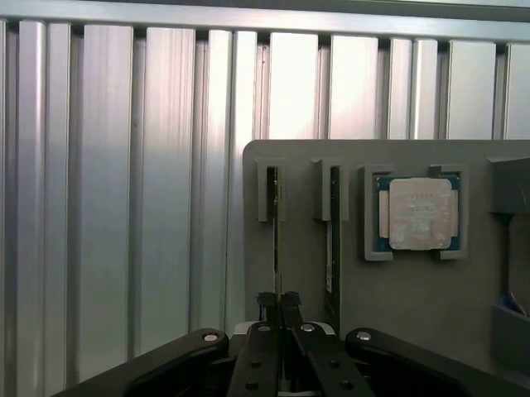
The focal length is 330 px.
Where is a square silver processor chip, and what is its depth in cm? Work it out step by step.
Position in the image: (422, 207)
Endpoints: (422, 178), (422, 250)
Span in the image = 250 - 178 = 72 px
True span ≈ 4.3 cm
Distance from the camera = focal length · true span / span in the image = 330 · 4.3 / 72 = 19.7 cm
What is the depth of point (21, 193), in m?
0.21
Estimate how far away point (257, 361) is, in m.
0.09
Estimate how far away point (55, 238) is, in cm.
21.0
